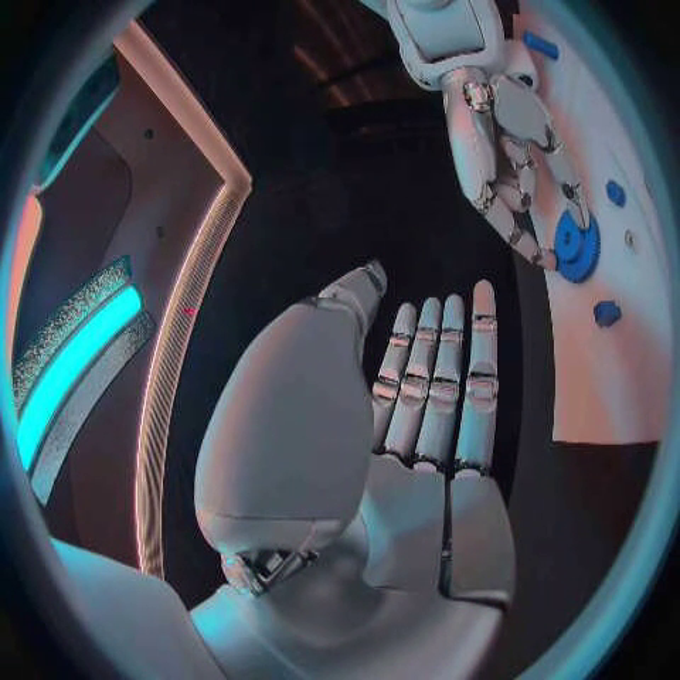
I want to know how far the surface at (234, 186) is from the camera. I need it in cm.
141
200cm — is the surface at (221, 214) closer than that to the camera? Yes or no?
Yes
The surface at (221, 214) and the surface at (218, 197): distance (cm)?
16
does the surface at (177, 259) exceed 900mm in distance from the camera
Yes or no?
Yes
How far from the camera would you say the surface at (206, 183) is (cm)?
120
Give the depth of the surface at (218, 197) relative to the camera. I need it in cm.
131
